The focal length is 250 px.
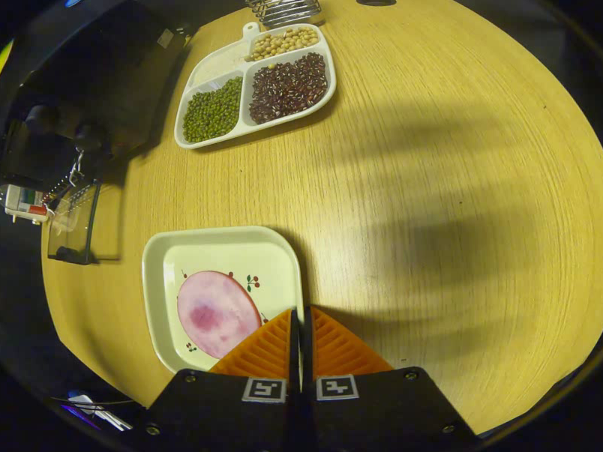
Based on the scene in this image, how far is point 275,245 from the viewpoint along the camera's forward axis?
5.96 inches

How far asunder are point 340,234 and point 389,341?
8.1 centimetres

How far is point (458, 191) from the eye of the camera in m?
0.12

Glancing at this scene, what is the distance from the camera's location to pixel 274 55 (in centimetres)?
16.3

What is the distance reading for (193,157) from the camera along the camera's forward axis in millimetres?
194

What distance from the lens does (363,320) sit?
5.08 inches

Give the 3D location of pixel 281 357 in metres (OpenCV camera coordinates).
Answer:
(-0.009, 0.068, 0.094)

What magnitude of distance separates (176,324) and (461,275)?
0.728 feet

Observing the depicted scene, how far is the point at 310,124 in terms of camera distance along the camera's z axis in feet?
0.52

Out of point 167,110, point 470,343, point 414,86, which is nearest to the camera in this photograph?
point 470,343

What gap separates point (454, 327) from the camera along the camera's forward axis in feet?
0.36

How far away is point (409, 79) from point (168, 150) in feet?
0.78

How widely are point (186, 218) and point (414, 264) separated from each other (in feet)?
0.58

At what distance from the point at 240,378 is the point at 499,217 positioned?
160 mm

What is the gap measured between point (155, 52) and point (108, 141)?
0.15 m

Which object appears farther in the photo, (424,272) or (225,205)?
(225,205)

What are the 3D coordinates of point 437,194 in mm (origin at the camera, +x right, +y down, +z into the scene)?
(80, -20, 123)

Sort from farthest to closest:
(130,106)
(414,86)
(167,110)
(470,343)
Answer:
(167,110)
(130,106)
(414,86)
(470,343)

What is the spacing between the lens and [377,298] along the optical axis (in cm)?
12.8

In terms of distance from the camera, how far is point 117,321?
0.22 metres

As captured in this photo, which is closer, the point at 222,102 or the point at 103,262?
the point at 222,102

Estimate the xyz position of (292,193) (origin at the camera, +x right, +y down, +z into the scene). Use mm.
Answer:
(-6, -24, 155)

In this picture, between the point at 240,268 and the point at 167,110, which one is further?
the point at 167,110
